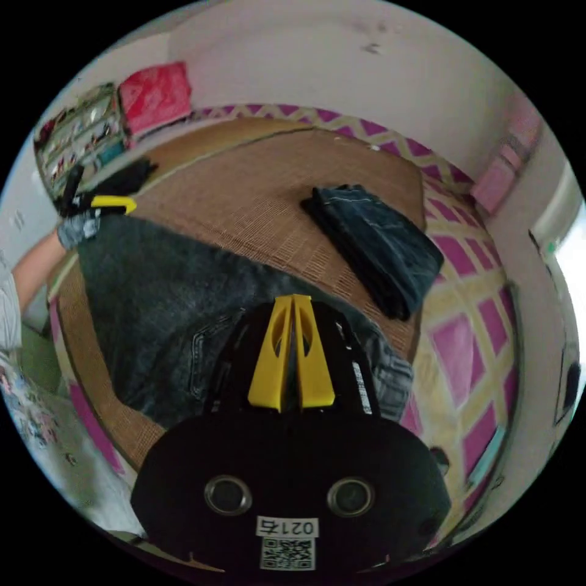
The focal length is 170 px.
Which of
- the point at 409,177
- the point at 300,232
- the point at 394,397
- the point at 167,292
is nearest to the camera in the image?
the point at 394,397

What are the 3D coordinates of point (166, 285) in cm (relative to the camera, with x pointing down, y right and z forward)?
(-2.6, -26.1, 29.8)

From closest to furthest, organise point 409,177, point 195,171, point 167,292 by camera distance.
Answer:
point 167,292 < point 195,171 < point 409,177

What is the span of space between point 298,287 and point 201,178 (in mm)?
610

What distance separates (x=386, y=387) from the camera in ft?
0.69

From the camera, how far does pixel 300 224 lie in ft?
1.37

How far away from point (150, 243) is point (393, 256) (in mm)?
592

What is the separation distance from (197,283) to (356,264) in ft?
1.08

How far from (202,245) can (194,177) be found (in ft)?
1.44

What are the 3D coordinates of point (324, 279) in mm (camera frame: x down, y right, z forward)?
(-37, 60, 345)

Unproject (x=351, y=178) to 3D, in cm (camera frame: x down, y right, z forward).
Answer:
(-49.6, 23.8, 59.9)

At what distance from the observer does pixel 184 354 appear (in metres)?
0.24

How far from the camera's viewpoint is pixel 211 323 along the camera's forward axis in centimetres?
26.9

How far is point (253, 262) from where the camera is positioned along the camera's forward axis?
11.91 inches

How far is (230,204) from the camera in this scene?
1.429 feet

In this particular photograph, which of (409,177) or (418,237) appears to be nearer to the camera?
(418,237)

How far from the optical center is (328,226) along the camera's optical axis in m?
0.40

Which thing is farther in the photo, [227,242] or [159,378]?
[227,242]

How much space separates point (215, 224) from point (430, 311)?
22.71 inches

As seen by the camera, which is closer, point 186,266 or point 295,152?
point 186,266

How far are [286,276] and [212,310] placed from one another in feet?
0.46

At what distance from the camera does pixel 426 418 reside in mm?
236

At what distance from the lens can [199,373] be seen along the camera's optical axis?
23.3 centimetres
